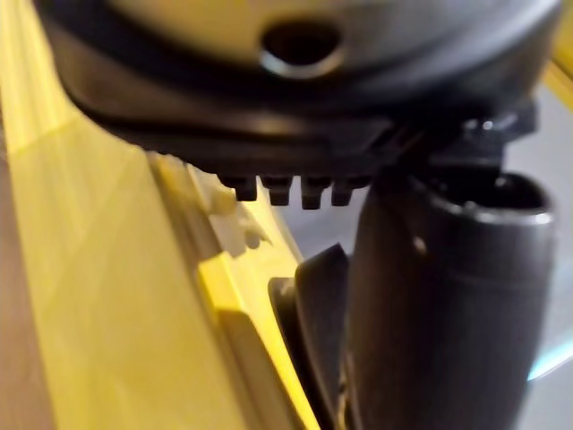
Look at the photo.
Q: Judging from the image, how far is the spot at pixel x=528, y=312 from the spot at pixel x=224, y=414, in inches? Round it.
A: 4 in
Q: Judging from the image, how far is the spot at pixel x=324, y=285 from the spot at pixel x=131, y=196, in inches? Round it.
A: 4 in
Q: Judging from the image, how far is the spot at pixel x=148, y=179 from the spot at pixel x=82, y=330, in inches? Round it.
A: 3 in
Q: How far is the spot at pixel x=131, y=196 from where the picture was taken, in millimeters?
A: 124 mm
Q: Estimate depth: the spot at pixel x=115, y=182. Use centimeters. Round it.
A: 13 cm
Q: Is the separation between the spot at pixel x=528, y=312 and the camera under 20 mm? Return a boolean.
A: False
